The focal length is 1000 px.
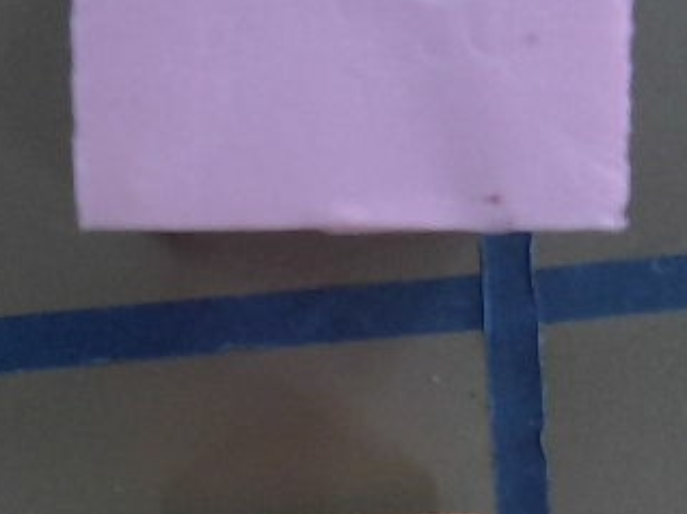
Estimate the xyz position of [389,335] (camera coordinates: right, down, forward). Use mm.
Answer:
(8, 14, 174)

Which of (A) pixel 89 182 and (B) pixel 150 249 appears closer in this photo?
(A) pixel 89 182

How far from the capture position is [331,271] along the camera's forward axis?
17.2cm

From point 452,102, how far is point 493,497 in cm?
8.9

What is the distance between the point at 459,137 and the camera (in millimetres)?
114

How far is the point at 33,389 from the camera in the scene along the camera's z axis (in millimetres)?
166

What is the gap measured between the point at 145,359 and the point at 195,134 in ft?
0.223

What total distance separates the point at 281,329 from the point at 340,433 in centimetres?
2.1

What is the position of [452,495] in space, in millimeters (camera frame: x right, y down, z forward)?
(19, 42, 177)

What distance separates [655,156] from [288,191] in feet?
0.296

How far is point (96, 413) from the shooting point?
0.549ft

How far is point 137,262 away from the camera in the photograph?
0.548 ft

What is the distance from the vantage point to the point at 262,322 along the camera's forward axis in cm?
17.0

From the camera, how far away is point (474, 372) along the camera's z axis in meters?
0.176

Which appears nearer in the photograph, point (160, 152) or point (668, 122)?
point (160, 152)

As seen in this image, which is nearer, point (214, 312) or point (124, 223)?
point (124, 223)

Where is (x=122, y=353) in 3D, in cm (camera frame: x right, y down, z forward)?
(-3.7, 1.6, 16.7)

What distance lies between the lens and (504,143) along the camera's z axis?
0.376ft

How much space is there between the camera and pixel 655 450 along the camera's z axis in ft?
0.595
